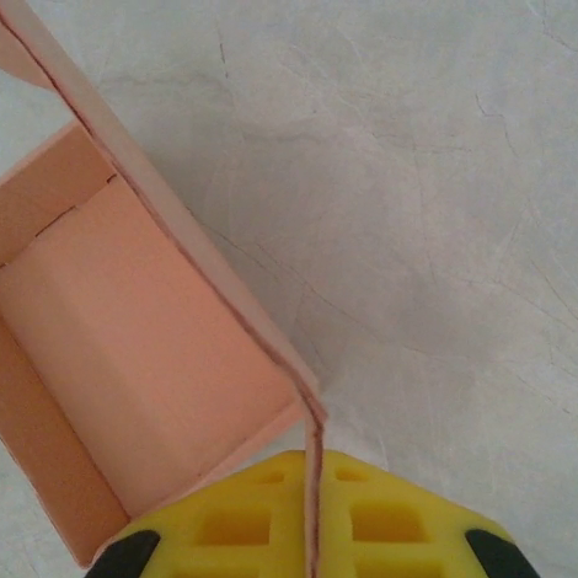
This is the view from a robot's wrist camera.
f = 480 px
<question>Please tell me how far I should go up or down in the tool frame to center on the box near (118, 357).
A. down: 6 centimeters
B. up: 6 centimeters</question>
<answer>A</answer>
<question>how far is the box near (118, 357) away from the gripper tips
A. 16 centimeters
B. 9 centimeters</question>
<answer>A</answer>
